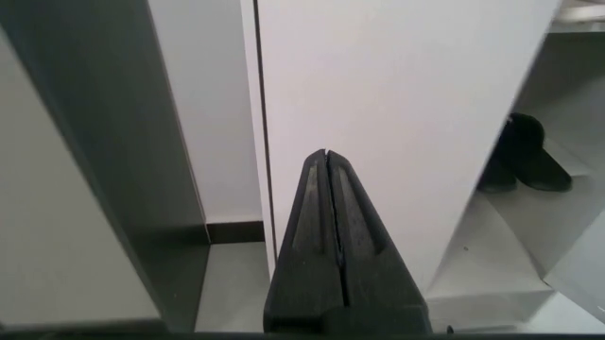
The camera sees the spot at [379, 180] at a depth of 13.6 inches.
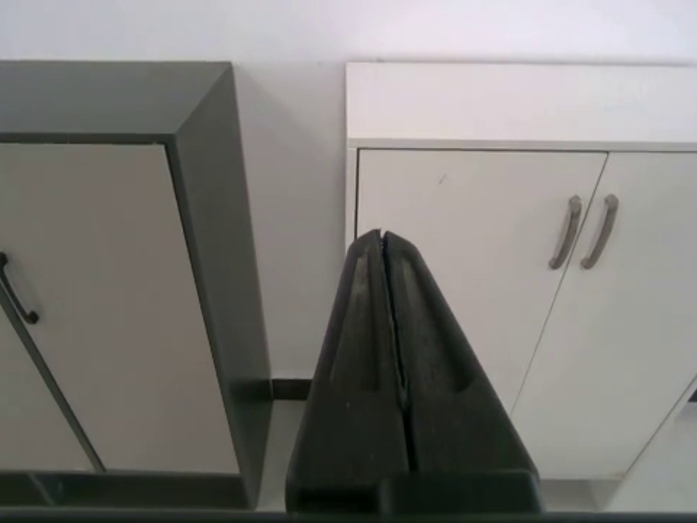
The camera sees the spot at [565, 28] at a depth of 25.7 inches.
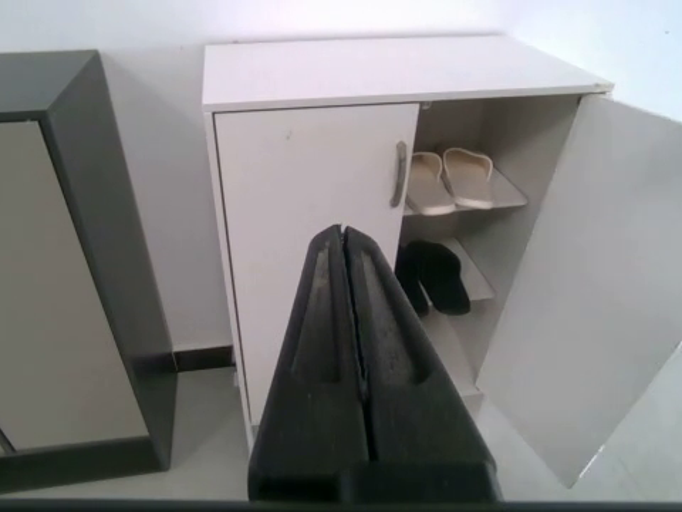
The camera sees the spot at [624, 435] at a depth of 43.0 inches.
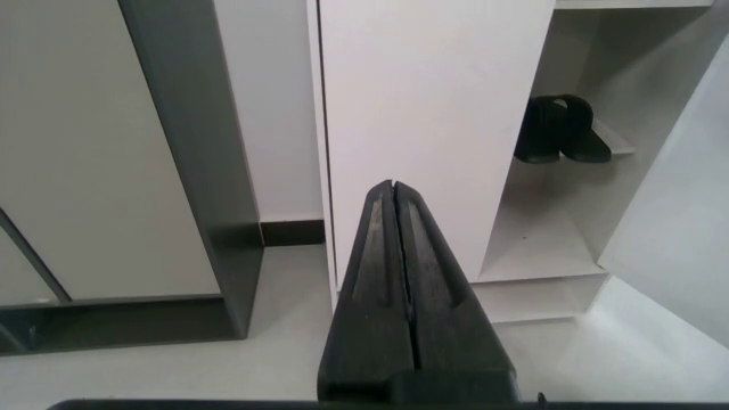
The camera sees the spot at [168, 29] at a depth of 17.0 inches.
